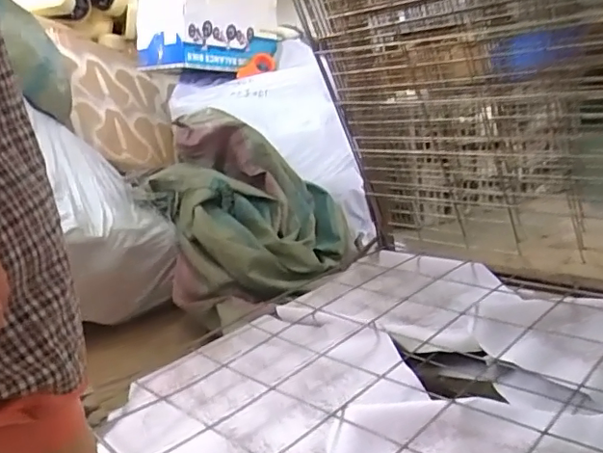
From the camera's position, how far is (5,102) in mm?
405

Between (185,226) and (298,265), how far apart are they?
28.0 centimetres

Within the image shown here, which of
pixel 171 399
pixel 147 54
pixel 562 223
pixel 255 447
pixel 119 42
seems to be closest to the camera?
pixel 255 447

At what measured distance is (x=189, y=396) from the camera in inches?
28.55

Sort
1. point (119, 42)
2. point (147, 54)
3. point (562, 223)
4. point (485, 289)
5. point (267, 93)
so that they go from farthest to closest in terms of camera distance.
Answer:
1. point (119, 42)
2. point (147, 54)
3. point (267, 93)
4. point (562, 223)
5. point (485, 289)

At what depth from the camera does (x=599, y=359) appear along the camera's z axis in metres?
0.692

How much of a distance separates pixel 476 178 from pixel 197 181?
1.019 m

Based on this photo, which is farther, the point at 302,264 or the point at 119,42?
the point at 119,42

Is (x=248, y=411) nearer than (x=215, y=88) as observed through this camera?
Yes

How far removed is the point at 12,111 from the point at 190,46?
152.1 cm

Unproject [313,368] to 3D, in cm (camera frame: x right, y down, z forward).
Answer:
(1.6, 19.0, 74.2)

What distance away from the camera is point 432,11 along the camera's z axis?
0.816 metres

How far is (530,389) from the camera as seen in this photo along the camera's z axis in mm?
663

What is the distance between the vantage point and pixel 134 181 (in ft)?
4.391

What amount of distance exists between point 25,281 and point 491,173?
66.03 inches

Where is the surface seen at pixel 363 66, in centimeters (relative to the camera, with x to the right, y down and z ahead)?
(10.4, -26.9, 92.9)

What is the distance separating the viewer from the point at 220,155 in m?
1.441

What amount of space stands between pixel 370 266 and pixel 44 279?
2.592ft

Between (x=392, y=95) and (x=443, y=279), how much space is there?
332 millimetres

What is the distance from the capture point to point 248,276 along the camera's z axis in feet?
3.837

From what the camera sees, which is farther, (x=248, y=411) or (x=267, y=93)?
(x=267, y=93)

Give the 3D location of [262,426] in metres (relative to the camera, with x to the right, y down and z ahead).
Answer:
(-0.046, 0.236, 0.654)

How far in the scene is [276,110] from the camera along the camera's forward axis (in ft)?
5.747
